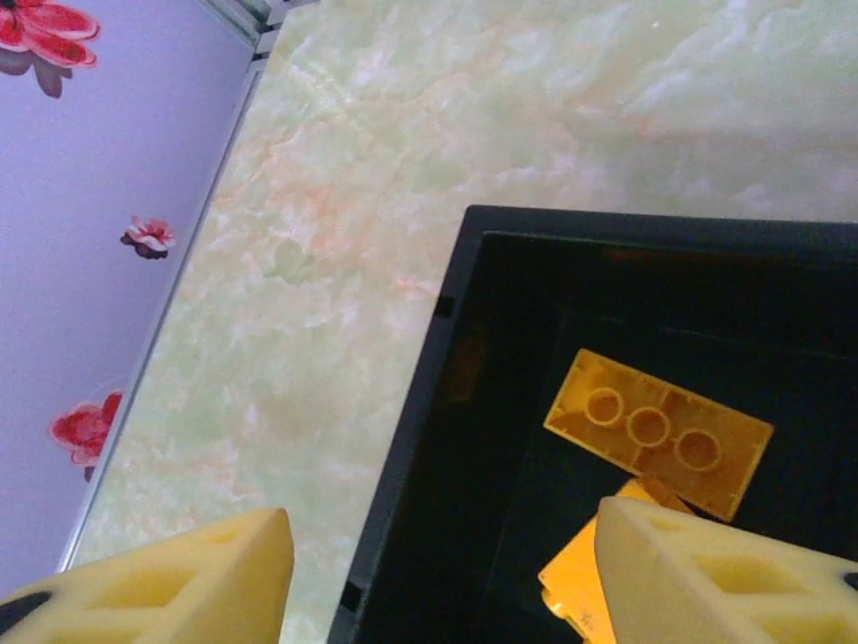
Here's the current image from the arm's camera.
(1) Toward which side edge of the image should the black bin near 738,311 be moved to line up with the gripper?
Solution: Left
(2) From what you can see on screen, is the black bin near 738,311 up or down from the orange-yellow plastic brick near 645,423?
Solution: Up
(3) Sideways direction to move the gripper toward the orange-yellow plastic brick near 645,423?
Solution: Right
